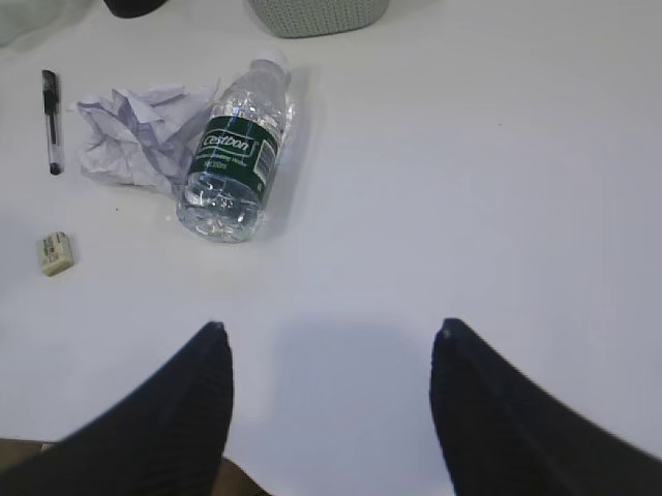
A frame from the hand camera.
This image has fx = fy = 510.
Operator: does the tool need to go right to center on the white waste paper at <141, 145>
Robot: No.
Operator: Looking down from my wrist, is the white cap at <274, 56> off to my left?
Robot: Yes.
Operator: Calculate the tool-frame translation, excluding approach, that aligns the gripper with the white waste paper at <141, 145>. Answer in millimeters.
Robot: The gripper should go 135 millimeters left and 29 millimeters down.
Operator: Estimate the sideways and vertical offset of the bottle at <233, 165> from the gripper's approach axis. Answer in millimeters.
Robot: The alignment correction needed for the bottle at <233, 165> in the gripper's own frame is 64 millimeters left and 39 millimeters down.
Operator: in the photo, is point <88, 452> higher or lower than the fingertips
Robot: In the photo, point <88, 452> appears lower than the fingertips.
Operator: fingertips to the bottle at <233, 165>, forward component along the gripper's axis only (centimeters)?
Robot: That'd be 25.6 centimeters.
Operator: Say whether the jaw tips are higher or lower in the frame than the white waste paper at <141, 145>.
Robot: In the frame, the jaw tips appear lower than the white waste paper at <141, 145>.
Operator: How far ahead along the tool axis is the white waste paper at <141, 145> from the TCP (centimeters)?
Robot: About 27.8 centimeters, forward only.
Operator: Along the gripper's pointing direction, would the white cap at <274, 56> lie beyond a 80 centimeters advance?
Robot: No.
